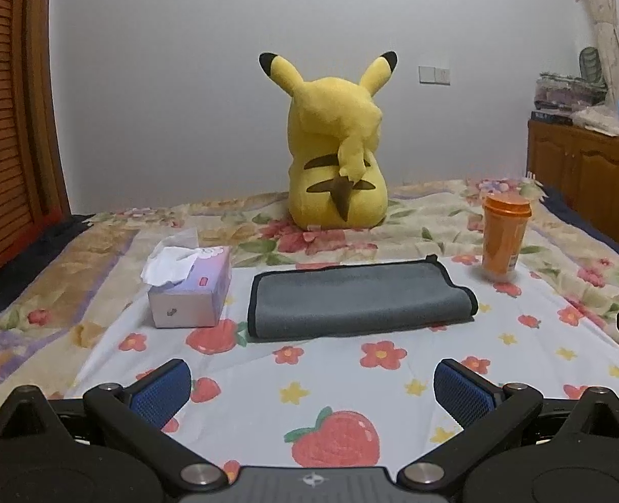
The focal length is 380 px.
quick q: pixel <460, 19> under 300 centimeters from the cam? (yes/no)
Answer:
yes
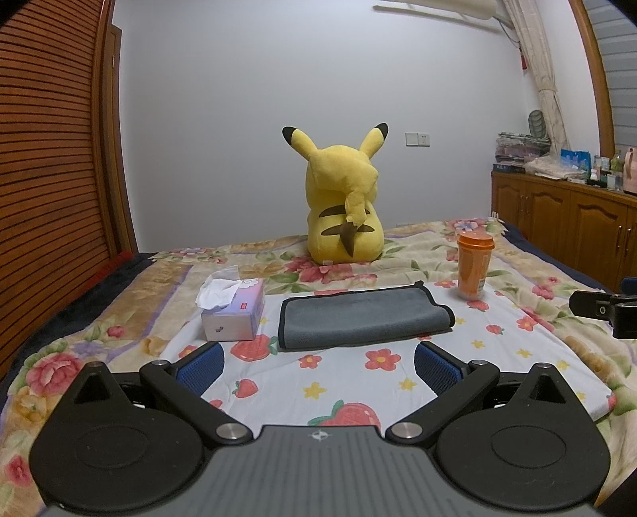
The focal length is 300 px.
quick q: pixel <223, 307> under 20 centimeters from the cam? (yes/no)
Answer:
no
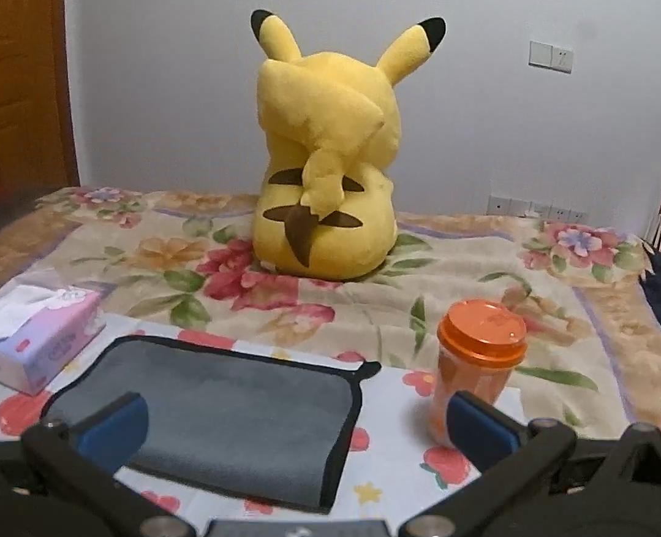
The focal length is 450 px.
quick q: pixel <311, 216> under 34 centimeters from the cam? (yes/no)
Answer:
no
